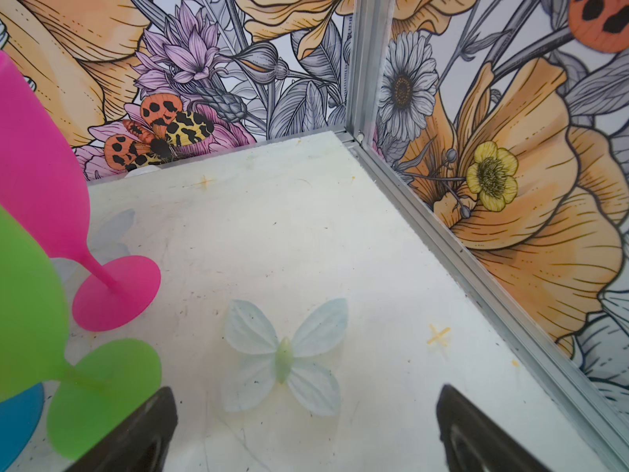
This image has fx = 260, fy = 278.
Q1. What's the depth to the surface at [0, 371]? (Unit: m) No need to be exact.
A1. about 0.09 metres

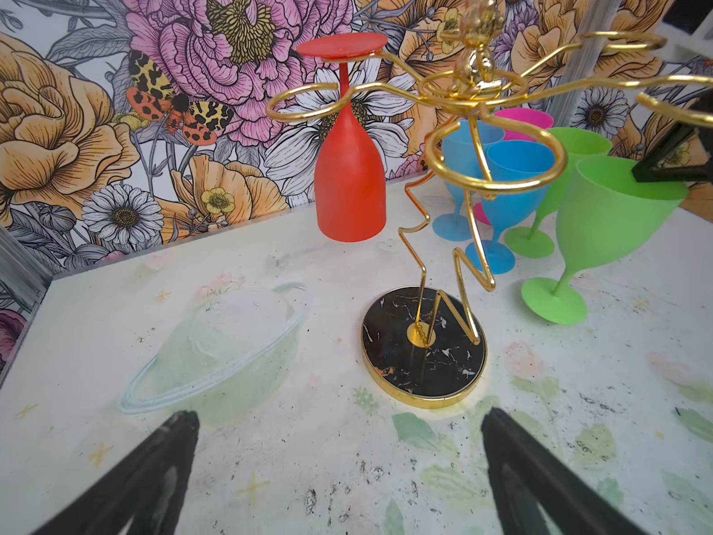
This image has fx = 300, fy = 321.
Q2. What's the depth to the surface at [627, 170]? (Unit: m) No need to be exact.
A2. about 0.33 metres

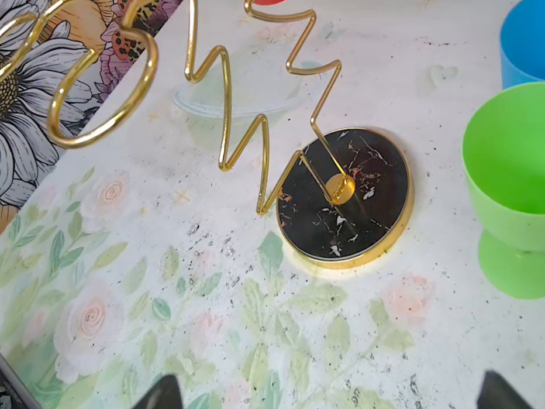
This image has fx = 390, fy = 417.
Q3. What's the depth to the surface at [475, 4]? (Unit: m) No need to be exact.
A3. about 0.46 metres

